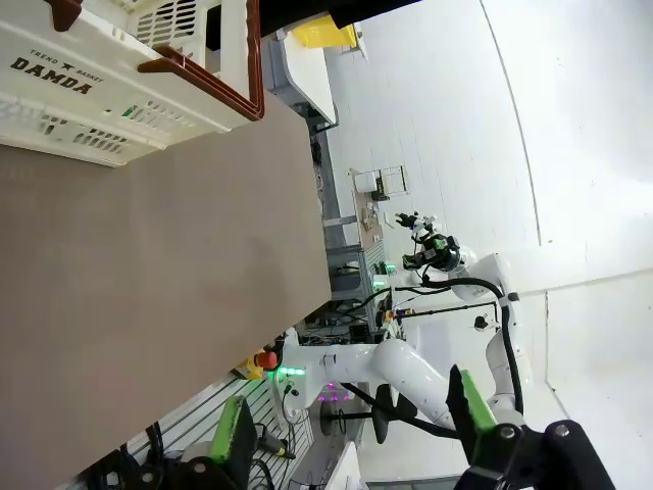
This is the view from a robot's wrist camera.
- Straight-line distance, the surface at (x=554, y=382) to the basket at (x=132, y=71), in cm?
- About 480.3 centimeters.
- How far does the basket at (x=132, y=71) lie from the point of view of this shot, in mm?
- About 209 millimeters.
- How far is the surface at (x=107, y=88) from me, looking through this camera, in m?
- About 0.221 meters.
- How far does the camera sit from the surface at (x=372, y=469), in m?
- About 3.424 meters.
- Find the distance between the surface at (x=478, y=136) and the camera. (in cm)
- About 374.5 centimeters.
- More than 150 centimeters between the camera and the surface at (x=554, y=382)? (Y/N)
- Y.
